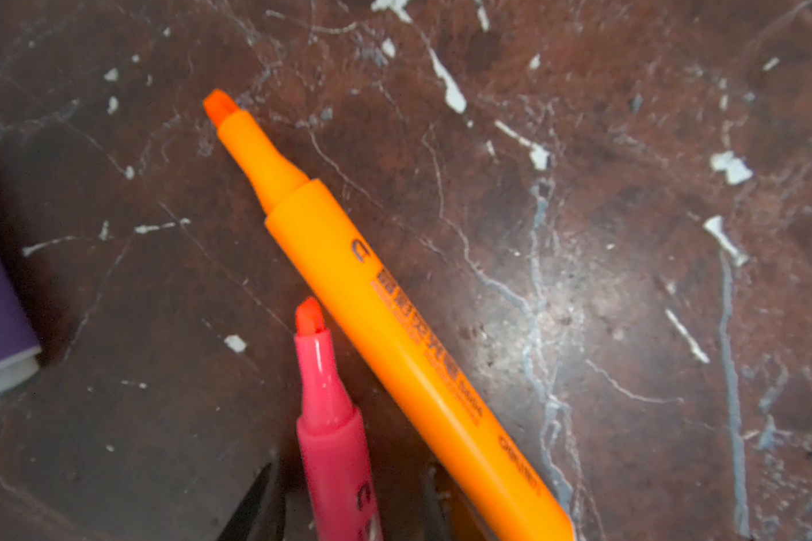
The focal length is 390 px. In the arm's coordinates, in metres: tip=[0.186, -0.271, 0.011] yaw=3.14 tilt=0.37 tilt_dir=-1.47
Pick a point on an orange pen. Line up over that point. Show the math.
Orange pen: at (332, 256)
Going straight down, the gripper lands at: (352, 484)
Offset right in the picture ≈ -0.003 m
Offset up in the picture ≈ 0.054 m
Picture right, in the arm's axes = (cos(yaw), sin(yaw)) = (cos(3.14), sin(3.14)) = (-1.000, 0.002)
Picture up, in the arm's axes = (-sin(yaw), cos(yaw)) = (-0.002, -1.000)
Move = offset right · picture right + offset up · picture up = -0.003 · (-1.000, 0.002) + 0.054 · (-0.002, -1.000) = (0.003, -0.054) m
Target = tip + move = (0.186, -0.271) + (0.003, -0.054) = (0.189, -0.325) m
Length of the move = √(0.003² + (-0.054)²) = 0.054 m
Lined up to begin with (within 0.02 m)? 0.054 ≥ 0.02, so no
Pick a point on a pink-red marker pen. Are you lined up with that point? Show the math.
Pink-red marker pen: at (328, 424)
Going straight down, the gripper lands at: (352, 484)
Offset right in the picture ≈ -0.004 m
Offset up in the picture ≈ 0.019 m
Picture right, in the arm's axes = (cos(yaw), sin(yaw)) = (cos(3.14), sin(3.14)) = (-1.000, 0.002)
Picture up, in the arm's axes = (-sin(yaw), cos(yaw)) = (-0.002, -1.000)
Move = offset right · picture right + offset up · picture up = -0.004 · (-1.000, 0.002) + 0.019 · (-0.002, -1.000) = (0.004, -0.019) m
Target = tip + move = (0.186, -0.271) + (0.004, -0.019) = (0.190, -0.290) m
Length of the move = √(0.004² + (-0.019)²) = 0.019 m
Lined up (within 0.02 m)? 0.019 < 0.02, so yes
